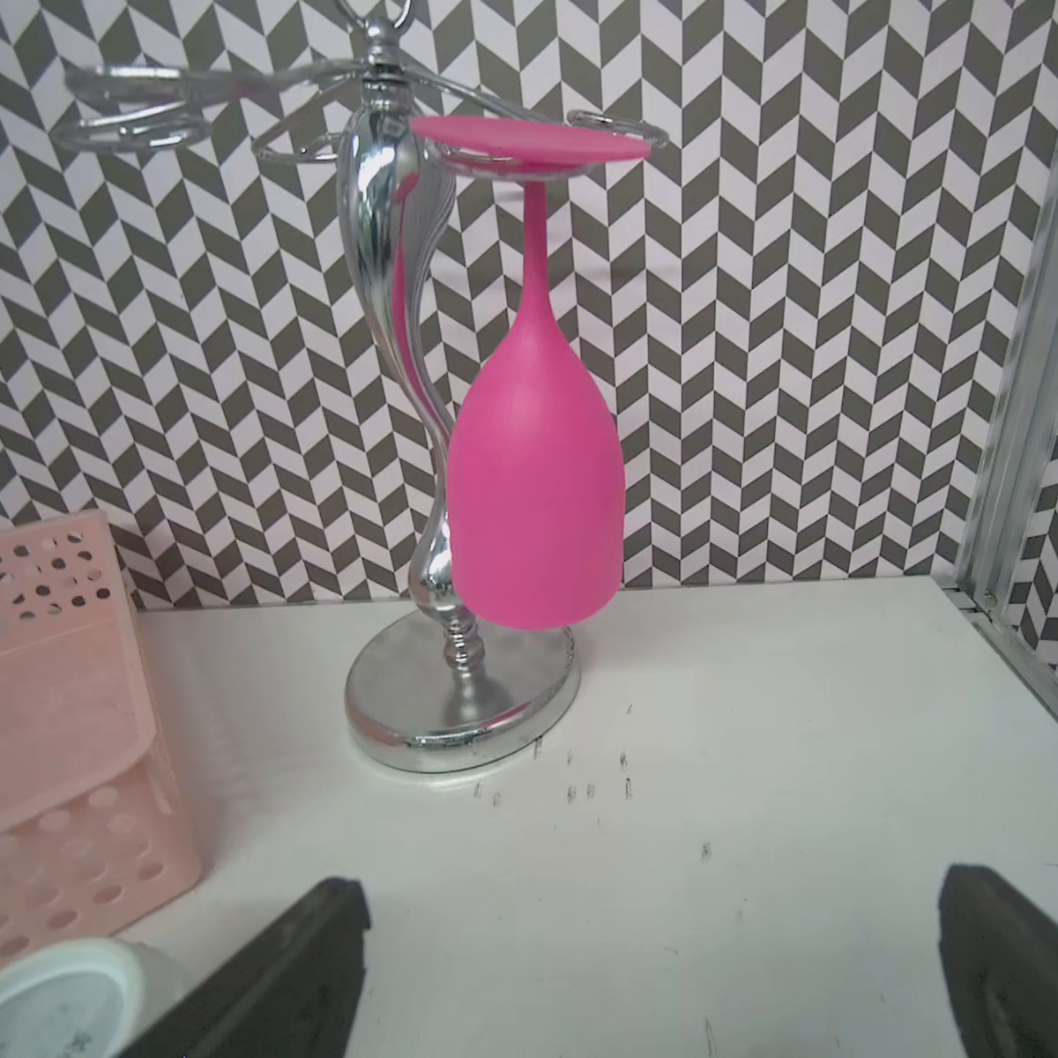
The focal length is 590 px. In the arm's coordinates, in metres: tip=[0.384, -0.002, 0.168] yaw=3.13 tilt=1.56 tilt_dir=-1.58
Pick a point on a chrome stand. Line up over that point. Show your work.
Chrome stand: pixel (460, 713)
Going straight down, the gripper lands: below the picture
Error right in the picture ≈ -0.095 m
Error up in the picture ≈ 0.198 m
Picture right, in the arm's axes = (cos(yaw), sin(yaw)) = (cos(3.13), sin(3.13)) = (-1.000, 0.012)
Picture up, in the arm's axes = (-sin(yaw), cos(yaw)) = (-0.012, -1.000)
Move = error right × picture right + error up × picture up = -0.095 × (-1.000, 0.012) + 0.198 × (-0.012, -1.000) = (0.093, -0.199) m
Goal = tip + move = (0.384, -0.002) + (0.093, -0.199) = (0.477, -0.201) m
Distance to move = √(0.093² + (-0.199)²) = 0.220 m
Lined up to begin with (within 0.02 m)? 0.220 ≥ 0.02, so no
